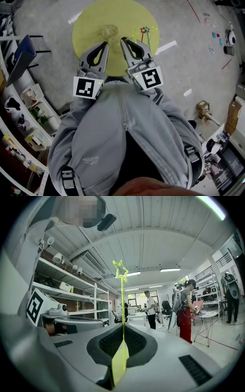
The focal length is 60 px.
<question>what depth is point [134, 297] at
Give it in meters. Round it.</question>
<answer>5.0 m.</answer>
<question>what depth is point [145, 280] at
Give it in meters. Round it.</question>
<answer>4.1 m.</answer>
<question>what depth is point [156, 268] at
Give it in meters. Round it.</question>
<answer>2.7 m.</answer>
